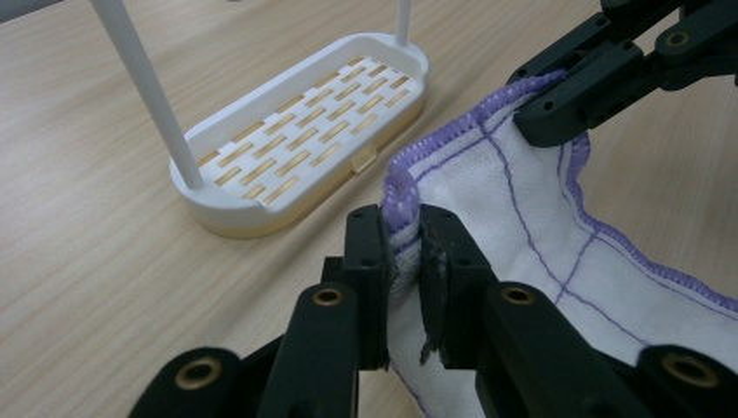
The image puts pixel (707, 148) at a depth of 235 millimeters.
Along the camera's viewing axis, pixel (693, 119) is 251 millimeters out.
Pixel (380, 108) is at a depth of 223 millimeters.
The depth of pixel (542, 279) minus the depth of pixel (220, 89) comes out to -82 millimeters.
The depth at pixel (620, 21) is 129 millimeters.
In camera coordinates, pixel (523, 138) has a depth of 122 millimeters.
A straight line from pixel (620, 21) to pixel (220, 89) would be 219 millimeters long.
